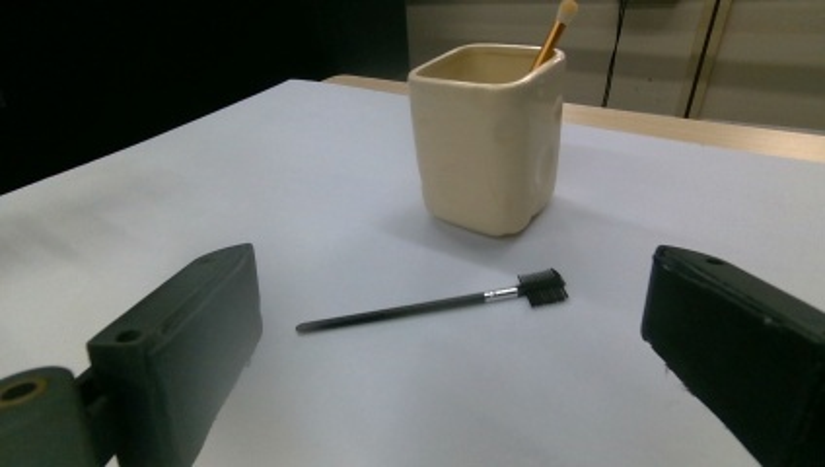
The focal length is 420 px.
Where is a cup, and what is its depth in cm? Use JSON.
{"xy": [485, 104], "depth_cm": 23.8}
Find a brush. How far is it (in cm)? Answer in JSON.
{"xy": [539, 287], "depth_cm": 25.4}
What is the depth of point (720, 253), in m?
0.261
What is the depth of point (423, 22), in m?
1.681
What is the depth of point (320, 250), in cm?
31.6
